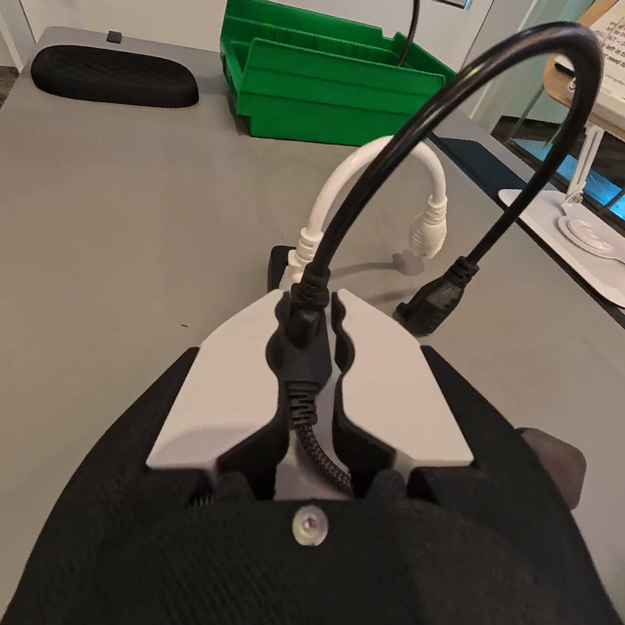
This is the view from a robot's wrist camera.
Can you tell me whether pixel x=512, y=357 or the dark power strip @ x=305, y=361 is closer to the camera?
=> The dark power strip @ x=305, y=361.
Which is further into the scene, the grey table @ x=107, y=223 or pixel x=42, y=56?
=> Pixel x=42, y=56.
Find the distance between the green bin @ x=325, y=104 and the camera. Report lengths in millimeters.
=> 385 mm.
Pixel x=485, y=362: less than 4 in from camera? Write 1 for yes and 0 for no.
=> 0
